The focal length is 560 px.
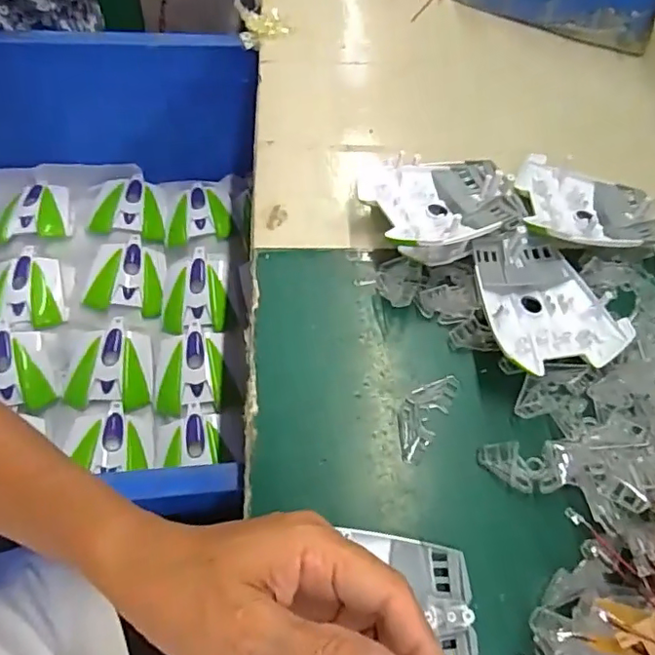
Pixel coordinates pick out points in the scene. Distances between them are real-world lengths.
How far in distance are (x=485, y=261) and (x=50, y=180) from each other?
62.7 centimetres

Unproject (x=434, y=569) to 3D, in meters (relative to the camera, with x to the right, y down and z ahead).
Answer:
(0.062, 0.140, 0.331)

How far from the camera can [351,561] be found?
22.8 centimetres

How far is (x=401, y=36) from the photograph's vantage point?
53.5cm

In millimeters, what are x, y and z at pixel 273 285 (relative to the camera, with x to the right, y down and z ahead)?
(-40, -33, 420)

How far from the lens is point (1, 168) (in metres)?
0.737

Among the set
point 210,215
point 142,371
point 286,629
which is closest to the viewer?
point 286,629

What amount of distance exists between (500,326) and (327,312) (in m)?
0.124

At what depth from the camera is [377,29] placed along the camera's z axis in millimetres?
536

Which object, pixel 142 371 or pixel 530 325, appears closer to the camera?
pixel 530 325

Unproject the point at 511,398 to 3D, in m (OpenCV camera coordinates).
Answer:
(0.127, 0.048, 0.382)

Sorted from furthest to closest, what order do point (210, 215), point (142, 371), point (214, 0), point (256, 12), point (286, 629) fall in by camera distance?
point (214, 0) > point (210, 215) > point (142, 371) > point (256, 12) > point (286, 629)

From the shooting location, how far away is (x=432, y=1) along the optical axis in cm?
55.9

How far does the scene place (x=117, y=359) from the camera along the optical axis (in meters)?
0.648

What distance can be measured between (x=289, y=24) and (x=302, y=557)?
0.504 m

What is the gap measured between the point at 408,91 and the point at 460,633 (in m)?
0.463

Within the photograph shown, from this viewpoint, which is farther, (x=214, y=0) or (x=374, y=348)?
(x=214, y=0)

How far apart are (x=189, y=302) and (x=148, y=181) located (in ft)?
0.696

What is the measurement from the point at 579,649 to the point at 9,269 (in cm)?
69.2

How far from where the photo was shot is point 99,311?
2.227ft

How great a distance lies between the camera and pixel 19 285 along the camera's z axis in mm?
683

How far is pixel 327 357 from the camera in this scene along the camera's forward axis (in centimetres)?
39.6
